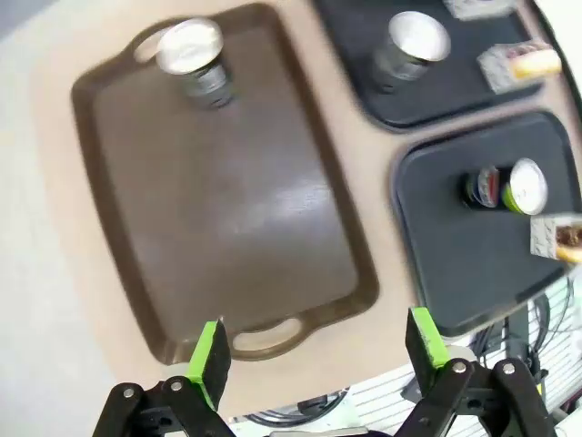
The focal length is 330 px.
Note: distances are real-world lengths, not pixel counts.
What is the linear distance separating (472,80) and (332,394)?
0.55 metres

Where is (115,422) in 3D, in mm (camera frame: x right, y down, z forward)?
(-52, 53, 73)

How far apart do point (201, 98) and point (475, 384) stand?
13.45 inches

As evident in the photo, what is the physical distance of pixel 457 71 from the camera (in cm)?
36.6

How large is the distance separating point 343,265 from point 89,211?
1.064 feet

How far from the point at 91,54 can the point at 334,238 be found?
40.5 centimetres

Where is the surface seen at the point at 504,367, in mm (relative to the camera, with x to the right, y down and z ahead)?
(65, 41, 83)

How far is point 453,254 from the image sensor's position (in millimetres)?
394

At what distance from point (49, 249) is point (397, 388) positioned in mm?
633

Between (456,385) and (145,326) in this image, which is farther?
(145,326)

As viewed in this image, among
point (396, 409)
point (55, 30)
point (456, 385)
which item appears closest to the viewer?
point (456, 385)

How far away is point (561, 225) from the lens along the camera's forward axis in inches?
14.05

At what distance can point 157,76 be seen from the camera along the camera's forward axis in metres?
0.34

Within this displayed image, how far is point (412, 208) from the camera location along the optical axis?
383 mm

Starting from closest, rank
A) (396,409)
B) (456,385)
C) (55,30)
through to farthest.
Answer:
(456,385)
(55,30)
(396,409)

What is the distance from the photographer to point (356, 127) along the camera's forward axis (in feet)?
1.21

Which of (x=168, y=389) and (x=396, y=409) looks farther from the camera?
(x=396, y=409)

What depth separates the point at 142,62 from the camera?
337 mm

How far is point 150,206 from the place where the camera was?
359 millimetres

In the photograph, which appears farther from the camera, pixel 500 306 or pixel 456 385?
pixel 500 306

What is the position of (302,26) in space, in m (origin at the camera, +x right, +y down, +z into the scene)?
(0.006, -0.256, 0.349)

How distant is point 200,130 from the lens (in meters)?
0.35

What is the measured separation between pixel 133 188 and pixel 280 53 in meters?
0.24
